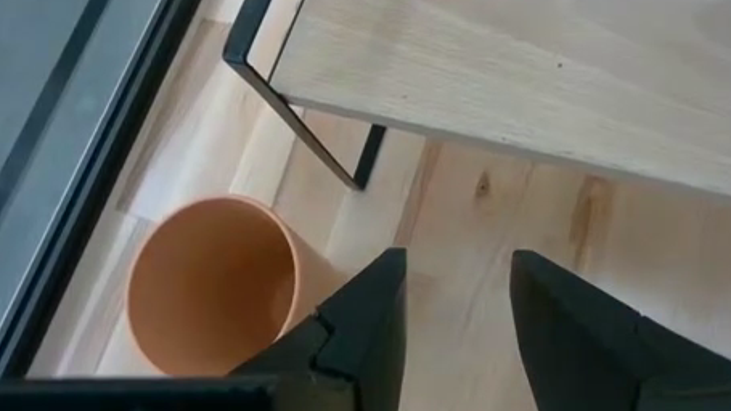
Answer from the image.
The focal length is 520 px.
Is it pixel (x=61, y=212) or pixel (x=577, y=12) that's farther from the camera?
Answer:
pixel (x=61, y=212)
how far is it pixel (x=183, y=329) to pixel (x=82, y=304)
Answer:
17.5 centimeters
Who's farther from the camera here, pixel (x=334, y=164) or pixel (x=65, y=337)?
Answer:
pixel (x=65, y=337)
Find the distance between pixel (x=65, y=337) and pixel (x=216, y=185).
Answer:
15.4 centimeters
